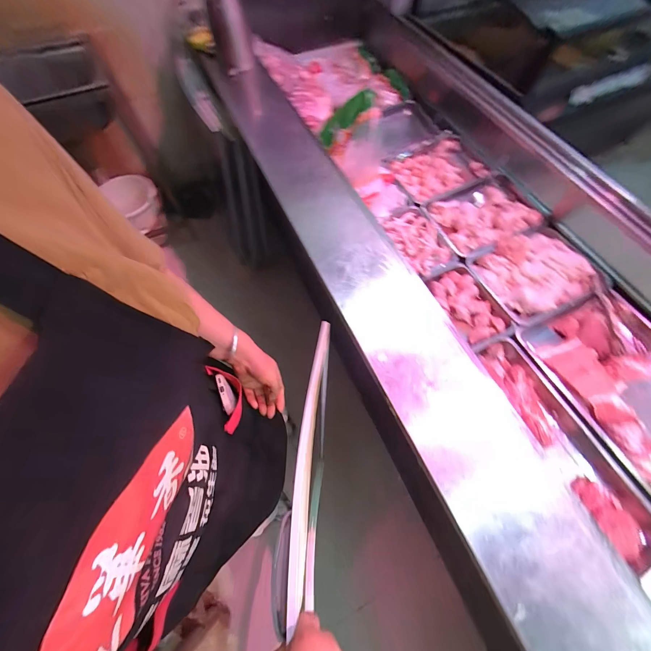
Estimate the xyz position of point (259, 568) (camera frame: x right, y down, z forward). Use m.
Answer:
(-0.253, 0.934, 1.092)

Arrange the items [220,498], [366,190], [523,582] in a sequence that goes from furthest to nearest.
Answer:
[366,190] > [523,582] > [220,498]

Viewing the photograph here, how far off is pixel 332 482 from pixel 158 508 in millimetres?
1258

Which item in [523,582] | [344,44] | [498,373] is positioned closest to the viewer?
[523,582]

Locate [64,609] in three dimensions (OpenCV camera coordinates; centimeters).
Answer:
(-12.6, 13.8, 13.8)

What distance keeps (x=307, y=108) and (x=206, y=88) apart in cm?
40.0

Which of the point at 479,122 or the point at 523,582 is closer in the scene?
the point at 523,582

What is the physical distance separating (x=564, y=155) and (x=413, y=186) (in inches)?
24.46

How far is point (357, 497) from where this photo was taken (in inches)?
51.01

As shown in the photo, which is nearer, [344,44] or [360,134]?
[360,134]

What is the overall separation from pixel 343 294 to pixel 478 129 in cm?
113.7

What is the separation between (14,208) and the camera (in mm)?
149

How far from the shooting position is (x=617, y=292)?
2.974 feet

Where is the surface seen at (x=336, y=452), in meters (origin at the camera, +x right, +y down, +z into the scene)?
(0.048, 0.567, 1.275)

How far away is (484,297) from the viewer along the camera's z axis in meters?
0.92

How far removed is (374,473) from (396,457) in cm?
13.4

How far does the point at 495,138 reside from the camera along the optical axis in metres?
1.21

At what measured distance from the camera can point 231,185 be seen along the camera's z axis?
1287 mm

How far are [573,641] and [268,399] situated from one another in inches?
22.89

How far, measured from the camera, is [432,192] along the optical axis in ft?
3.77

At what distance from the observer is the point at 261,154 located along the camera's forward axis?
2.954 ft

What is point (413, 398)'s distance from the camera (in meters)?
0.56

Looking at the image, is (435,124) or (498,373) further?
(435,124)
